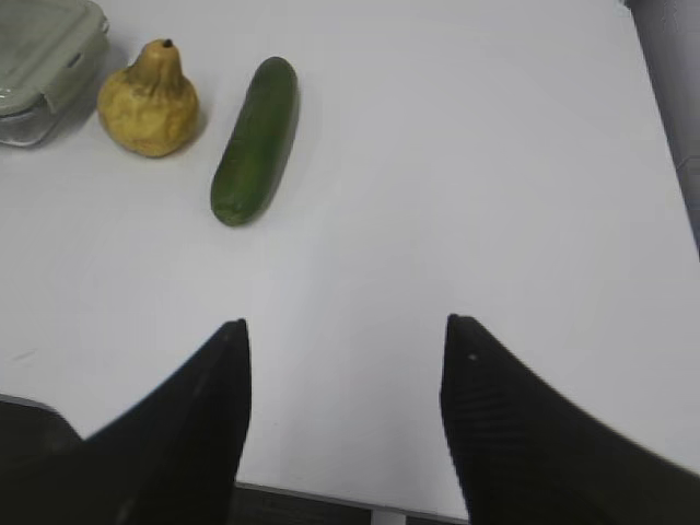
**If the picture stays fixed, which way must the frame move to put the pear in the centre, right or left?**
left

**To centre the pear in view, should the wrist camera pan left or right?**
left

